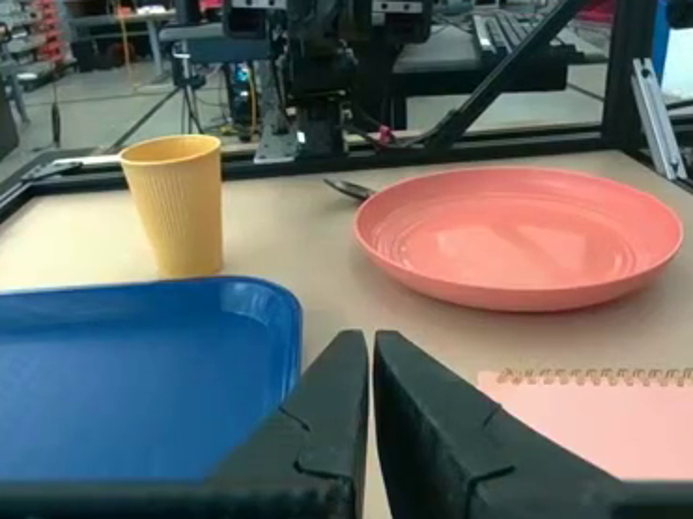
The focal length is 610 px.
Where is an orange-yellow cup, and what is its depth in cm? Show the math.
Position in the image: (172, 215)
Endpoints: (137, 208), (221, 204)
Size in the image = sqrt((221 - 137)^2 + (208 - 204)^2) = 84 px
Real size ≈ 6.5 cm
Depth = focal length * real size / size in the image = 610 * 6.5 / 84 = 47.2 cm
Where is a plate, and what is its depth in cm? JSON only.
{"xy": [501, 238], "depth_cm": 48.2}
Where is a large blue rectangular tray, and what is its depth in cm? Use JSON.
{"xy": [103, 383], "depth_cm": 37.4}
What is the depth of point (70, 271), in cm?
52.1
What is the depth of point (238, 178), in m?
0.677
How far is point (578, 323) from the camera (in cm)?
38.8
